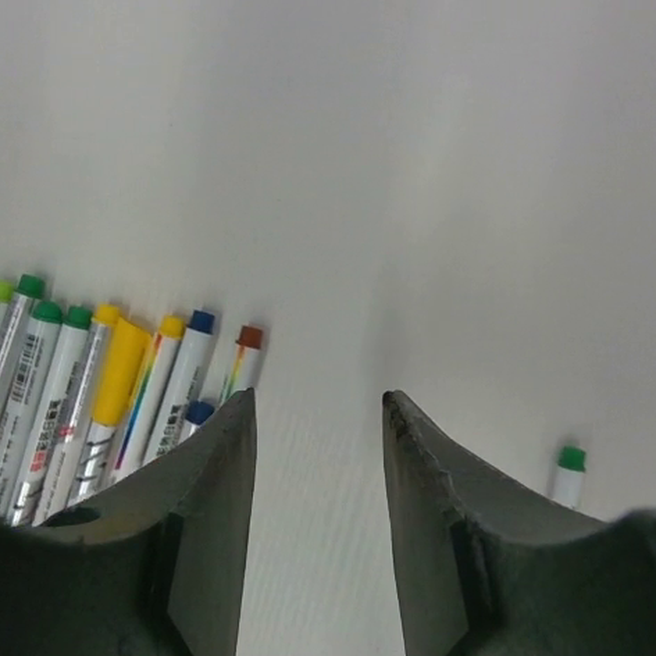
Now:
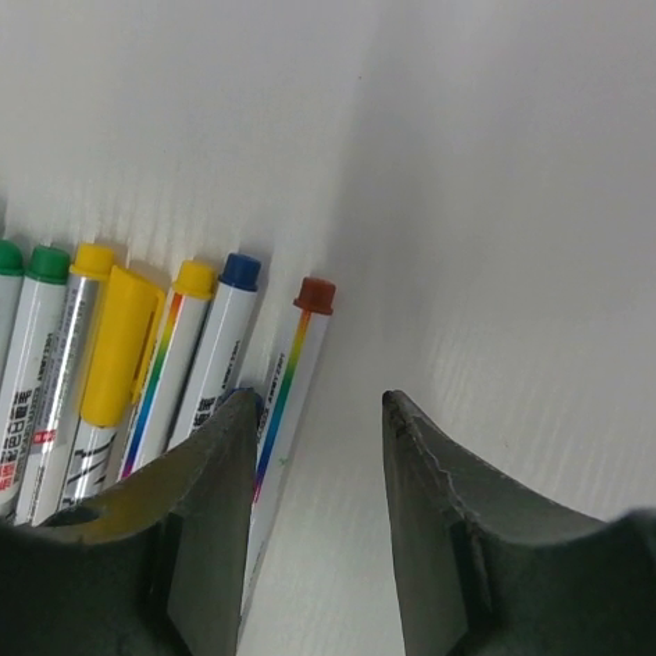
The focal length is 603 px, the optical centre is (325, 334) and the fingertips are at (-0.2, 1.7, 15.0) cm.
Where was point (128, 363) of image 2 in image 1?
[126, 381]
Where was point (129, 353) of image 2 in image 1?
[127, 375]
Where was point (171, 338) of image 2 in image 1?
[154, 365]
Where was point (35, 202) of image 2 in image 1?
[73, 278]
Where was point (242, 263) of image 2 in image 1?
[203, 316]
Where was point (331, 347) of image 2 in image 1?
[263, 373]
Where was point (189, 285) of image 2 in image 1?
[168, 330]
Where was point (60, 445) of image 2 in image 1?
[77, 438]
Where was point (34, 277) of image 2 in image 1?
[68, 324]
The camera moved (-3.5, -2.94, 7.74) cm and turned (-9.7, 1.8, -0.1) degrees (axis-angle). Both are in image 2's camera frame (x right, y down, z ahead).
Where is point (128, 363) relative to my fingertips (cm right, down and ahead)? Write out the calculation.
In image 1: (126, 381)
Lens distortion: small
Without the rotation = (126, 381) rotated by (9.7, -1.8, 0.1) degrees = (104, 278)
Disparity in y = 278 - 363 = -85 px
Pixels from centre = 278 - 334 = -56 px
Depth = (focal length × move down - pixels from centre × move ahead) / disparity = (603 × (-2.94) - (-56) × 7.74) / (-85) = (-1772.82 - (-433.44)) / (-85) = -1339.38 / (-85) = 15.8 cm
Right of the camera = (x - centre x) × depth / focal length = (128 - 325) × 15.8 / 603 = -5.2 cm
Down from the camera = (y - centre y) × depth / focal length = (363 - 334) × 15.8 / 603 = 0.8 cm
Offset = (right, down, depth) - fingertips = (-5.2, 0.8, 15.8) - (-0.2, 1.7, 15.0) = (-5.0, -0.9, 0.8) cm
Between the fingers? no
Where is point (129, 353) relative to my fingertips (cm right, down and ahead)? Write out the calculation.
In image 1: (127, 375)
Lens distortion: small
Without the rotation = (127, 375) rotated by (9.7, -1.8, 0.1) degrees = (105, 272)
Disparity in y = 272 - 353 = -81 px
Pixels from centre = 272 - 334 = -62 px
Depth = (focal length × move down - pixels from centre × move ahead) / disparity = (603 × (-2.94) - (-62) × 7.74) / (-81) = (-1772.82 - (-479.88)) / (-81) = -1292.94 / (-81) = 16.0 cm
Right of the camera = (x - centre x) × depth / focal length = (129 - 325) × 16.0 / 603 = -5.2 cm
Down from the camera = (y - centre y) × depth / focal length = (353 - 334) × 16.0 / 603 = 0.5 cm
Offset = (right, down, depth) - fingertips = (-5.2, 0.5, 16.0) - (-0.2, 1.7, 15.0) = (-5.0, -1.2, 1.0) cm
Between the fingers? no
